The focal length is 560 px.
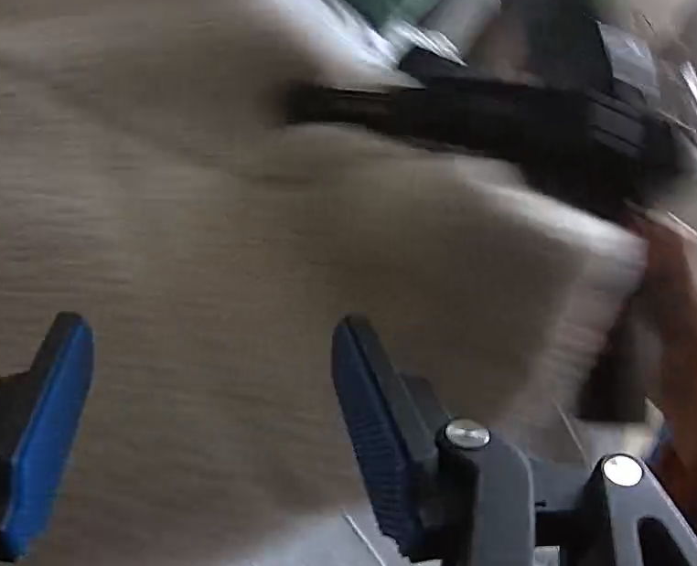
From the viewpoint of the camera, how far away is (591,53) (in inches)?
7.81

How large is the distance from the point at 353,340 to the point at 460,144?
0.102 meters

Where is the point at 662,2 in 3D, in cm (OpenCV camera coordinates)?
(114.2, -86.1, 153.8)

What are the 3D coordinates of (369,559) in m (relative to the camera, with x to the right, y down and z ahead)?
(0.021, 0.165, 0.310)

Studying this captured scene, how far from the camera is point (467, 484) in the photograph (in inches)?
3.02

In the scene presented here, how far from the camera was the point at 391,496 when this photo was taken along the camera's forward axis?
0.084m

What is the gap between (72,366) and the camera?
93 mm

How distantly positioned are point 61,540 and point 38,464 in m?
0.109

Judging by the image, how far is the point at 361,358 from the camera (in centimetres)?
10.6

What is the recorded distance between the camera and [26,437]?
0.231ft

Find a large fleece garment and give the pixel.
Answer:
(144,195)

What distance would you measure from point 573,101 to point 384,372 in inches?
5.24

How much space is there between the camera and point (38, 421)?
0.247ft

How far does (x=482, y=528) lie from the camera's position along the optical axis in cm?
6.6
